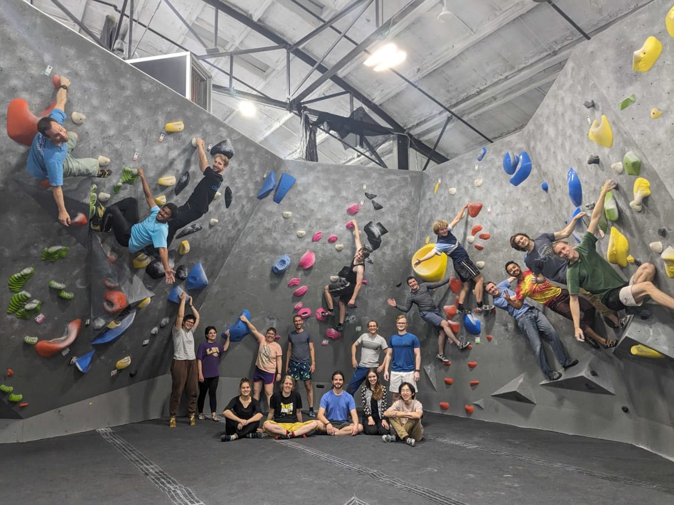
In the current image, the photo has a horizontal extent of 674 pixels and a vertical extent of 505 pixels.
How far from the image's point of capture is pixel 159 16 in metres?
8.00

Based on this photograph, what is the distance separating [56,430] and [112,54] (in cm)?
342

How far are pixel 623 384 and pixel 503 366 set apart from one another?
1.30m

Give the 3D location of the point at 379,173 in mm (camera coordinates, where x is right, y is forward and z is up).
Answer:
(557, 6707, 1027)

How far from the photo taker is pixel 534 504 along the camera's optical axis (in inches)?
112

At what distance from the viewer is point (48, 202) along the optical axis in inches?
145

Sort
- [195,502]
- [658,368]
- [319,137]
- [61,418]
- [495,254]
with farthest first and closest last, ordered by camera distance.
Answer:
[319,137], [495,254], [61,418], [658,368], [195,502]

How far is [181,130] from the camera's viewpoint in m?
4.54

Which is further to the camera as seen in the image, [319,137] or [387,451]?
[319,137]

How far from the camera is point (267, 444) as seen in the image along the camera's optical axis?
4469mm

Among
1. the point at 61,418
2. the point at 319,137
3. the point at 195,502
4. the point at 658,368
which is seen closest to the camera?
the point at 195,502

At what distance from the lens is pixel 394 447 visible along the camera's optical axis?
4422 mm

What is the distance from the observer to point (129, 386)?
559 cm

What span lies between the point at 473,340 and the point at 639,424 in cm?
193

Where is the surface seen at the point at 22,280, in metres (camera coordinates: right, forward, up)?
(-2.35, 3.85, -0.21)

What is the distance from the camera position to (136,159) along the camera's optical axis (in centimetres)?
429

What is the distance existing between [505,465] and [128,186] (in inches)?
146

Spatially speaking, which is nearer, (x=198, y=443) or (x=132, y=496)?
(x=132, y=496)

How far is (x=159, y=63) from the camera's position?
5309 millimetres

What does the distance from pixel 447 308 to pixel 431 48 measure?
11.5 feet

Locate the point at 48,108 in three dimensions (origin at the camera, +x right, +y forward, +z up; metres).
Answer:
(-1.93, 3.46, 0.97)

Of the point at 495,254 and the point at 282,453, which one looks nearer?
the point at 282,453

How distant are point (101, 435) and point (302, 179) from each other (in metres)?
3.52
